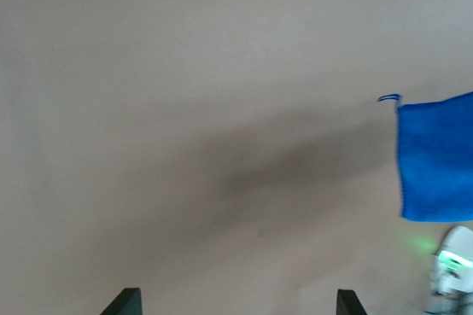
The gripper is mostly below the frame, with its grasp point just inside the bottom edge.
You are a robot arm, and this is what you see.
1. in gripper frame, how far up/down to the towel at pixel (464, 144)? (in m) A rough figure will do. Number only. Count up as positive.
0.09
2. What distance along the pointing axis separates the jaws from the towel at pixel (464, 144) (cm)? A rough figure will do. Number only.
24
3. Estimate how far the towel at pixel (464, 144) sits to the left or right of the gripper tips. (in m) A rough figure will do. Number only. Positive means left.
-0.25
